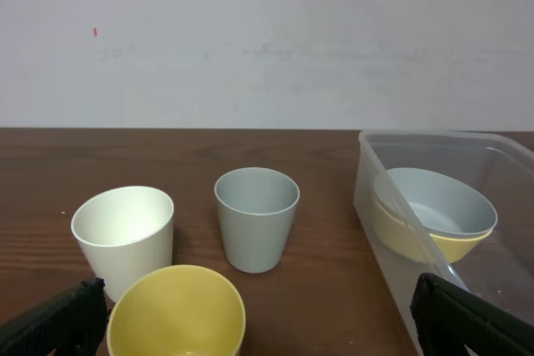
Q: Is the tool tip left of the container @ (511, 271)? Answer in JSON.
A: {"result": true}
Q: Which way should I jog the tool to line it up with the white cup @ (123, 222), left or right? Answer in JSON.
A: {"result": "left"}
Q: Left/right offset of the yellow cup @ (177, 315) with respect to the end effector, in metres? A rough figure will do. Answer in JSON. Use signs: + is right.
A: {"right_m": -0.05}
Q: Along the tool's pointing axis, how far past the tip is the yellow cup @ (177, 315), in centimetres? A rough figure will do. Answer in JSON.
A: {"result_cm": 9}
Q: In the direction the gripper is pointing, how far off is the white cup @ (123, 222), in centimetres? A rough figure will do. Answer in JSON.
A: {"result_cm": 17}
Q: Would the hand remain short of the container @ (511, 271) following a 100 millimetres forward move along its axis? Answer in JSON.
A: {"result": true}
